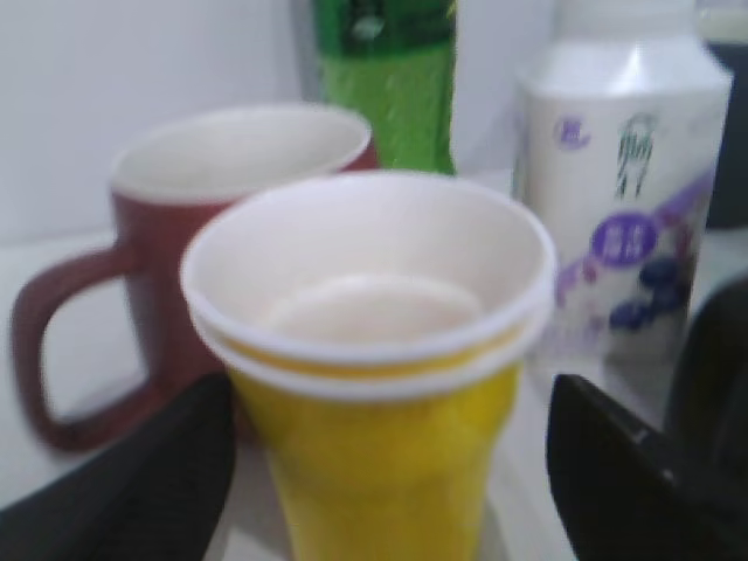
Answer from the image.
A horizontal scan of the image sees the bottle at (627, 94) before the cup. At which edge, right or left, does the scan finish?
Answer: left
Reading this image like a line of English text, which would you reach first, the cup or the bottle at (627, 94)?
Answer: the cup
